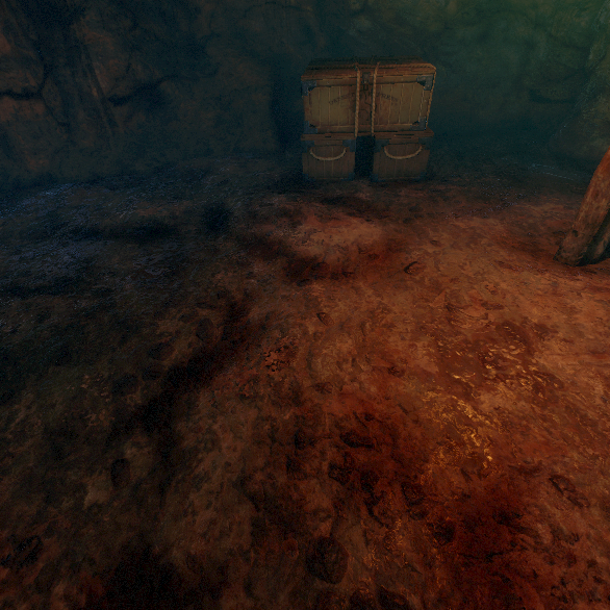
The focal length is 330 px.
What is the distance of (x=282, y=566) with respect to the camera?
1.90m

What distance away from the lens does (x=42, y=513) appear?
7.35 feet

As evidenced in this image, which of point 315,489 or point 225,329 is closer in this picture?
point 315,489

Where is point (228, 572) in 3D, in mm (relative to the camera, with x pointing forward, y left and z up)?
(1903, 435, -1513)

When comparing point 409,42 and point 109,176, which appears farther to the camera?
point 409,42

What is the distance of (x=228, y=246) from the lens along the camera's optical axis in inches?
191

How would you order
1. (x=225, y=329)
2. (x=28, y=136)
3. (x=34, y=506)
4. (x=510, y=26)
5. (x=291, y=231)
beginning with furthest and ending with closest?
(x=510, y=26), (x=28, y=136), (x=291, y=231), (x=225, y=329), (x=34, y=506)

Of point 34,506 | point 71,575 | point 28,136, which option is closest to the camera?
point 71,575

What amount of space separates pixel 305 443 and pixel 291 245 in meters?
2.92

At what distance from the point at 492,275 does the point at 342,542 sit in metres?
3.21

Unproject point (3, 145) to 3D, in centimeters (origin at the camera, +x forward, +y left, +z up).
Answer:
(649, 602, 320)

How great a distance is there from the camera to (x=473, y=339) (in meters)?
3.21

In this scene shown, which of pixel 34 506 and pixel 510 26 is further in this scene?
pixel 510 26

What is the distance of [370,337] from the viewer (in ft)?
10.6

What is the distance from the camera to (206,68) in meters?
7.87

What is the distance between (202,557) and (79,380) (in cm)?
186

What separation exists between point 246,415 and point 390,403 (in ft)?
3.83

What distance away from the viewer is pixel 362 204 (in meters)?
5.52

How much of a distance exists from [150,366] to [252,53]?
26.9ft

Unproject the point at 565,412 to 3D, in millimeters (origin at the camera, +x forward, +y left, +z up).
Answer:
(2625, -2014, -830)

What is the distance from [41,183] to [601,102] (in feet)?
36.3

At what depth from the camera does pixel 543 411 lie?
265 centimetres

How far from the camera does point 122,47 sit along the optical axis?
6.58m
